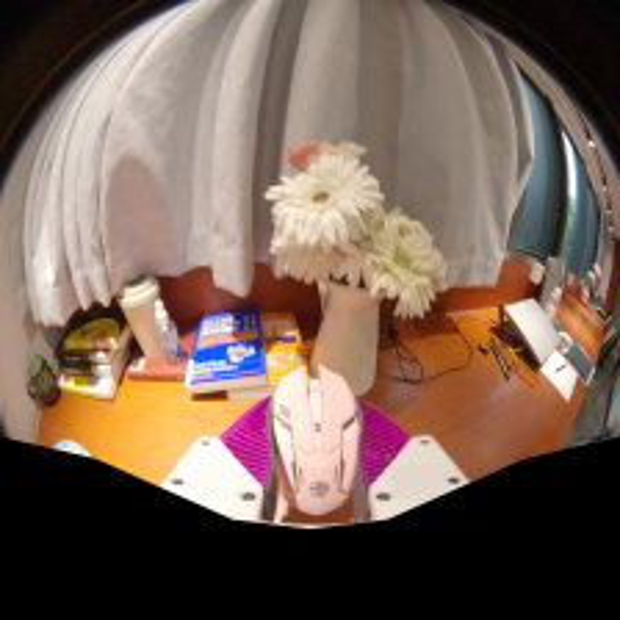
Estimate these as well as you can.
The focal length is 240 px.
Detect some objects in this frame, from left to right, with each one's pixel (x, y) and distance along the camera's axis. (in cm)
white paper cup: [137, 300]; 33.7 cm
clear plastic bottle: [167, 330]; 37.1 cm
blue book: [228, 350]; 42.0 cm
white flower: [308, 264]; 27.6 cm
white flower: [322, 206]; 21.6 cm
white vase: [350, 330]; 35.6 cm
black cable: [402, 350]; 52.6 cm
white flower: [405, 267]; 25.8 cm

